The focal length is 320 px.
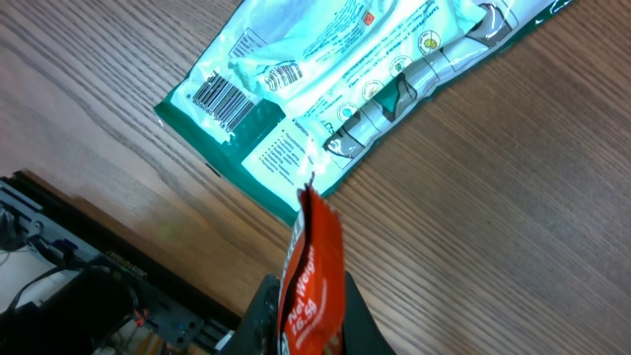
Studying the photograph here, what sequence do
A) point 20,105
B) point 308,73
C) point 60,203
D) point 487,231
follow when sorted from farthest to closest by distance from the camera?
1. point 60,203
2. point 20,105
3. point 487,231
4. point 308,73

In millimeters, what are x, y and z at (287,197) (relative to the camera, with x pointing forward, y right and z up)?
(257, -23, -15)

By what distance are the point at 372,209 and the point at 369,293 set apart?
90mm

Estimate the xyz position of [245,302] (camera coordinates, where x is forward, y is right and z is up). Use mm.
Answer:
(339, -75, -131)

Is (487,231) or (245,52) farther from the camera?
(487,231)

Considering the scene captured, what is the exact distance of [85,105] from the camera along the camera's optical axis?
275mm

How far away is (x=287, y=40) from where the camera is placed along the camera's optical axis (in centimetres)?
18.6

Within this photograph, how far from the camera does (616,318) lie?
0.25 meters

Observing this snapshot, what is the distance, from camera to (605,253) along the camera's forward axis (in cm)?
23.1

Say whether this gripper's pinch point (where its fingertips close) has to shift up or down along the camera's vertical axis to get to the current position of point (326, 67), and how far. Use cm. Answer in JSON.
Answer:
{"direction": "up", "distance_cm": 9.5}

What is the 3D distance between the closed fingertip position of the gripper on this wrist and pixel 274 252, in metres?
0.21

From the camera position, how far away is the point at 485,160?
222 millimetres

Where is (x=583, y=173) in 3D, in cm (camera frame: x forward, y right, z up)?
(21.2, 17.8, 0.4)

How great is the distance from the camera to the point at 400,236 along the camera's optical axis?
262mm

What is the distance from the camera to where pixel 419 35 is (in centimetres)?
16.6

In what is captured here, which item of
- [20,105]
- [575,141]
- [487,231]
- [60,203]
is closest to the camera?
[575,141]

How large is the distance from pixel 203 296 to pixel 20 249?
0.17 metres

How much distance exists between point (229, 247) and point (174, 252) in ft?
0.22

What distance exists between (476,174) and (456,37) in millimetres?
98

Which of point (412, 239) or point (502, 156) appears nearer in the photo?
point (502, 156)

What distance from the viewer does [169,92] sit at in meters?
0.23

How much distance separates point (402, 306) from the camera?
29.3 cm

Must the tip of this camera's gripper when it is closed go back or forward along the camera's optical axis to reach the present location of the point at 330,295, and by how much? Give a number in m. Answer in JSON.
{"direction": "back", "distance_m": 0.035}

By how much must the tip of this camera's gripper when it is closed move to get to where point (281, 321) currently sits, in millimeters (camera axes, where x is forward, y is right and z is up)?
(-32, -6, 5)

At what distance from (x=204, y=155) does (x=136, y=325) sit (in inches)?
7.92

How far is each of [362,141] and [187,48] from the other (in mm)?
145

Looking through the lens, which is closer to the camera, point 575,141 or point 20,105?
point 575,141
